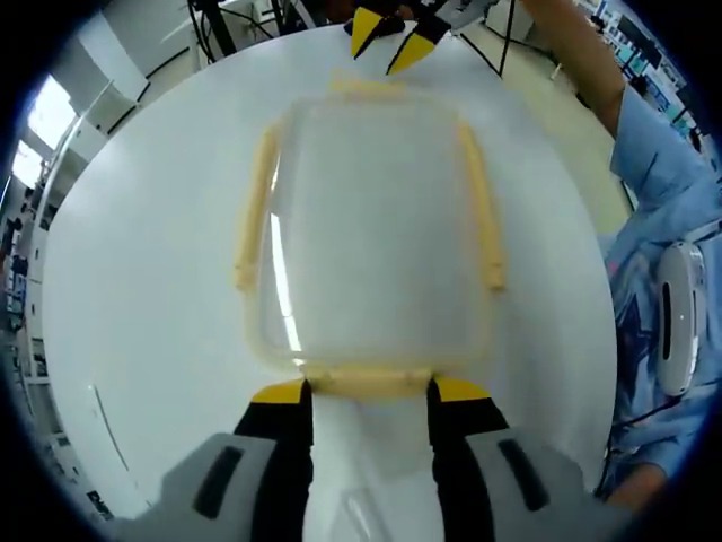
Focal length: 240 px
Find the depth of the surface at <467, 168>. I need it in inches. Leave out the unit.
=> 5.5
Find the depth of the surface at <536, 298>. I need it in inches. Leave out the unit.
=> 4.8
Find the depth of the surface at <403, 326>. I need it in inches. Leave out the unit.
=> 4.8
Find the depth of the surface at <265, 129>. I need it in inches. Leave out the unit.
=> 6.0
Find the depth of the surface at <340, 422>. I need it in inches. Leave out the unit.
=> 4.4
